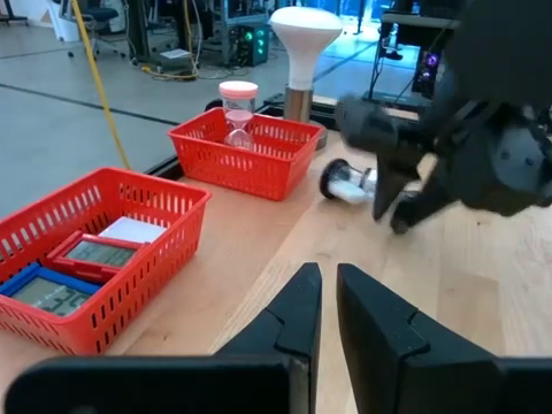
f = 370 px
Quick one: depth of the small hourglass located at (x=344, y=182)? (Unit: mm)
The small hourglass located at (x=344, y=182) sits about 398 millimeters away.
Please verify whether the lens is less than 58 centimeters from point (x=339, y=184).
yes
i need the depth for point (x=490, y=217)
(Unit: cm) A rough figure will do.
It's roughly 39 centimeters from the lens.
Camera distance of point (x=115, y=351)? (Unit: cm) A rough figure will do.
I'd estimate 24 centimeters.
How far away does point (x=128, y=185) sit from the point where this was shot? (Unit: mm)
Around 331 millimeters.
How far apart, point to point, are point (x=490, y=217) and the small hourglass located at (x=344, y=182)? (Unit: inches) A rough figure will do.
Just about 6 inches.
